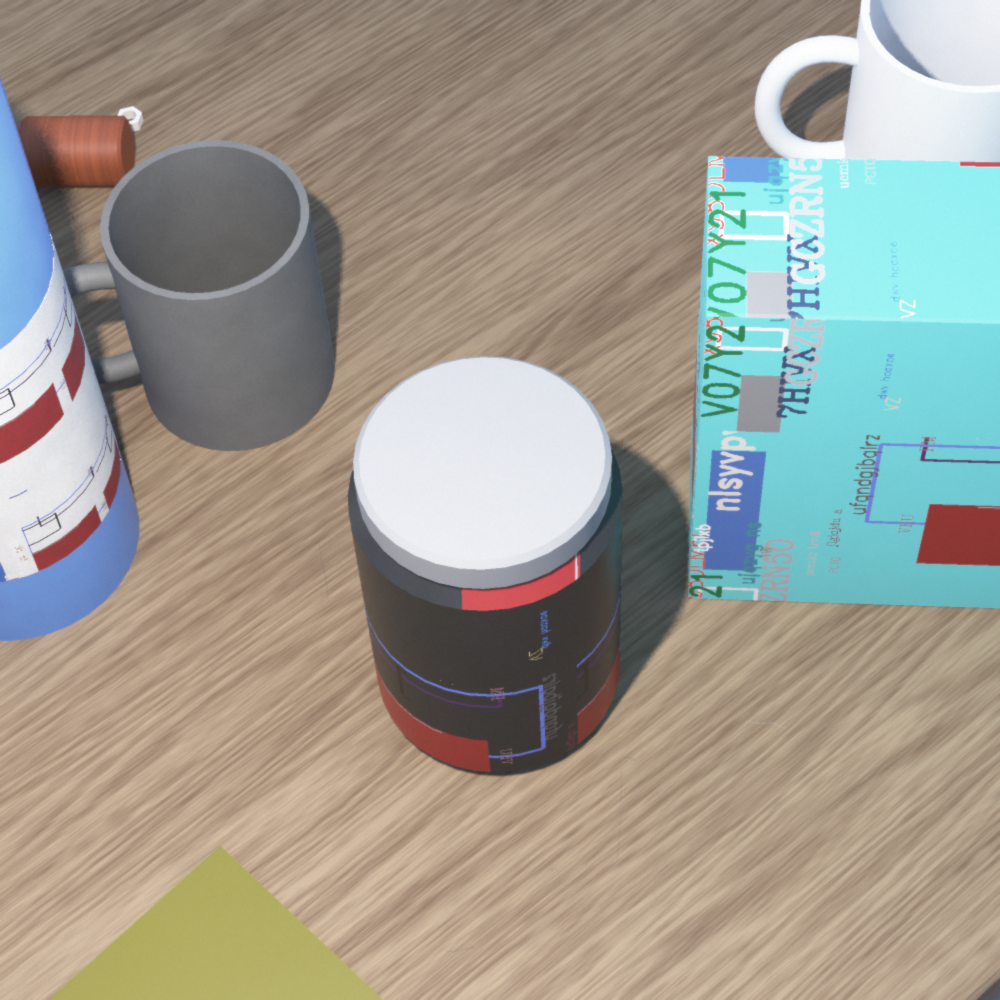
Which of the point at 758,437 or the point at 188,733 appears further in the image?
the point at 188,733

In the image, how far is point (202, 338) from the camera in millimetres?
780

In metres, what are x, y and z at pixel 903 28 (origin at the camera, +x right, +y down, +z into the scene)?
(0.159, -0.186, 0.866)

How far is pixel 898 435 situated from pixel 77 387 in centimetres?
26.8

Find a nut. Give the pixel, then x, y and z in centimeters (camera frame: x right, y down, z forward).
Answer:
(132, 115), at (-15.6, -16.4, 93.5)

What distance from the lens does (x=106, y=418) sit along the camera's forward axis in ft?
2.516

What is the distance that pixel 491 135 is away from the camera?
3.030ft

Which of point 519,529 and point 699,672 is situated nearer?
point 519,529

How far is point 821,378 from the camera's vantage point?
68.0cm

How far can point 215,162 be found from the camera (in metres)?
0.809

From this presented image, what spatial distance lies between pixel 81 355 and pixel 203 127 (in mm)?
234

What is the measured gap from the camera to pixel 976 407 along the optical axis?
68.8 centimetres

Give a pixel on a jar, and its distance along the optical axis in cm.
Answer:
[490, 561], 64.9 cm

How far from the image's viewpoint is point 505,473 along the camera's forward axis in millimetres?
665

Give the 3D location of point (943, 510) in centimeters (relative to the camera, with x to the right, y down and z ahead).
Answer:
(14.9, 0.4, 73.7)

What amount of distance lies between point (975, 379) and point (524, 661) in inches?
6.49

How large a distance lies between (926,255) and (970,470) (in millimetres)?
85

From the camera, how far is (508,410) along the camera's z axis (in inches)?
26.71
